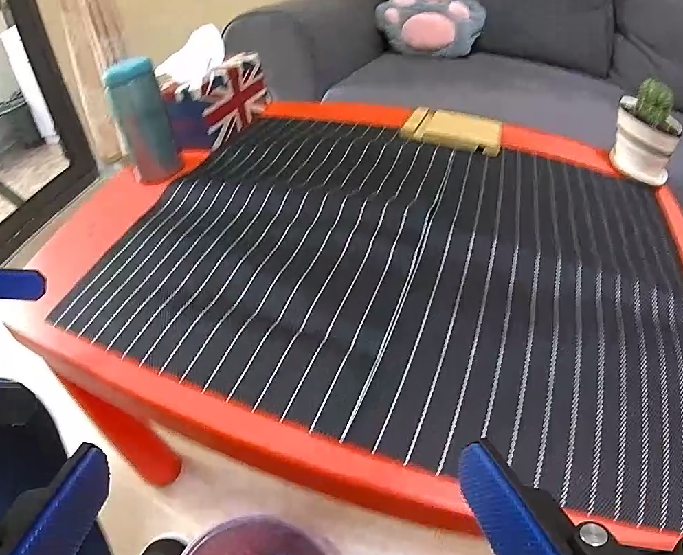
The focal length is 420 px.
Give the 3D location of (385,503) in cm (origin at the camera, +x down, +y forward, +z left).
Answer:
(13.0, 22.0, -2.9)

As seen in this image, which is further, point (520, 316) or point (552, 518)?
point (520, 316)

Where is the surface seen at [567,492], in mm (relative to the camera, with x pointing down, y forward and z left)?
(118, 199, -138)

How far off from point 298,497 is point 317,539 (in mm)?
233

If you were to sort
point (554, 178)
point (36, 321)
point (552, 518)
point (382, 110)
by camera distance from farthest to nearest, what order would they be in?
point (382, 110) > point (554, 178) > point (36, 321) > point (552, 518)

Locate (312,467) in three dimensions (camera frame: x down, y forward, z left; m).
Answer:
(0.109, 0.225, 0.015)

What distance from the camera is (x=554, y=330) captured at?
0.29m

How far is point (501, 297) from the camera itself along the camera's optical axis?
0.31 metres

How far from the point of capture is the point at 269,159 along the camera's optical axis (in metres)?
0.50

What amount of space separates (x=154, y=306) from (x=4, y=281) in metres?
0.15

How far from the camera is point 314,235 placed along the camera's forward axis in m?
0.38

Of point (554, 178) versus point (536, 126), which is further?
point (536, 126)

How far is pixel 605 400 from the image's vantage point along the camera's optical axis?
0.24 metres

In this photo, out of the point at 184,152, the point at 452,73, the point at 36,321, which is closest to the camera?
the point at 36,321

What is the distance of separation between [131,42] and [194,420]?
1.50m

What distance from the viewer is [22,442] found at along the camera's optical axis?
0.24 meters

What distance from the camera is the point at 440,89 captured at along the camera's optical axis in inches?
30.13

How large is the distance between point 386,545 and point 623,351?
499mm

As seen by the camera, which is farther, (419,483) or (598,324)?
(598,324)

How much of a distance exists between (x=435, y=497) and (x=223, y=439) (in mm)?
136

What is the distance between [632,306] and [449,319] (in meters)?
0.17

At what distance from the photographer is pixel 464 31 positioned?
0.91 m

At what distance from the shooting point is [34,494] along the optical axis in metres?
0.07
